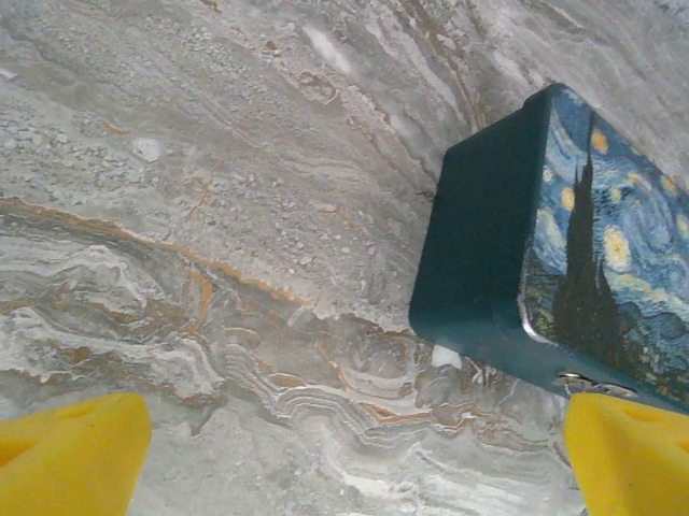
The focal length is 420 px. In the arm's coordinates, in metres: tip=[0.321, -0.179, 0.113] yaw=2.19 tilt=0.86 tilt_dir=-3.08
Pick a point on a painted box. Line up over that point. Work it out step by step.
Painted box: pixel (486, 238)
Spot straight below the gripper: (233, 393)
Offset right in the image ≈ 0.096 m
Offset up in the image ≈ 0.068 m
Image right, in the arm's axes = (cos(yaw), sin(yaw)) = (cos(2.19), sin(2.19)) = (-0.580, 0.814)
Image up, in the arm's axes = (-sin(yaw), cos(yaw)) = (-0.814, -0.580)
Move = offset right · image right + offset up · image up = 0.096 · (-0.580, 0.814) + 0.068 · (-0.814, -0.580) = (-0.111, 0.039) m
Goal = tip + move = (0.321, -0.179) + (-0.111, 0.039) = (0.210, -0.140) m
Distance to move = √((-0.111)² + 0.039²) = 0.118 m
Lined up to begin with (within 0.02 m)? 0.118 ≥ 0.02, so no
